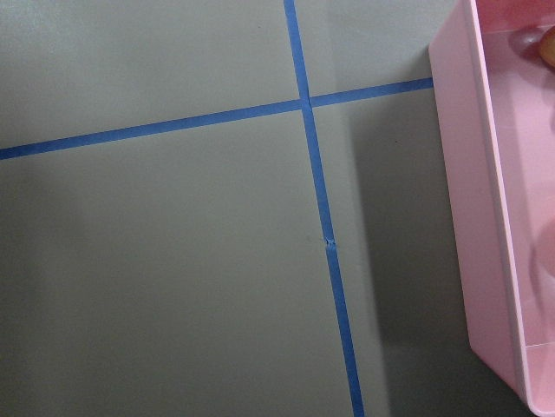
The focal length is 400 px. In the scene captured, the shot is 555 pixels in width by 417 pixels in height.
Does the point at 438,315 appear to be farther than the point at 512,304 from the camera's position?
Yes

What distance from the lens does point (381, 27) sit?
0.384 m

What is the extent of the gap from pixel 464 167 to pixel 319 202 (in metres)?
0.128

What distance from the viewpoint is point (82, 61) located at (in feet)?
1.255

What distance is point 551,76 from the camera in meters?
0.381

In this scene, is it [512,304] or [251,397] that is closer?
[512,304]

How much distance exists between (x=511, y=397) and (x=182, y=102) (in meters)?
0.420

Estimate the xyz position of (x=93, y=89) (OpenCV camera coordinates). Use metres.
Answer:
(-0.175, -0.115, 0.382)

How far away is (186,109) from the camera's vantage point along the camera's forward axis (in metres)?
0.383

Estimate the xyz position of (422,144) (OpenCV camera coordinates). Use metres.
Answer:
(0.138, -0.063, 0.383)

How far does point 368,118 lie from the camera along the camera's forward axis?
38.3 centimetres

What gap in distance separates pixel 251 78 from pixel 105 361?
30.2cm

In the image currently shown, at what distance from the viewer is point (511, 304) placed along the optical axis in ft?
0.937

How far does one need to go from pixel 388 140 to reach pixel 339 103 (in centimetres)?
5.8

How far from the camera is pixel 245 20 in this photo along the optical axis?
1.257 ft

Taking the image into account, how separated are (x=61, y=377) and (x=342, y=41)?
1.363 ft

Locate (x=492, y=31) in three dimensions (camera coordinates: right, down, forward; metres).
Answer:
(0.204, -0.170, 0.380)

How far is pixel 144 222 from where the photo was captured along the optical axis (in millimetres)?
382

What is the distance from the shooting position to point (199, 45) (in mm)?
383

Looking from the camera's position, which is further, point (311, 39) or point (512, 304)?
point (311, 39)

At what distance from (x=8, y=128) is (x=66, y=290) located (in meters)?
0.164
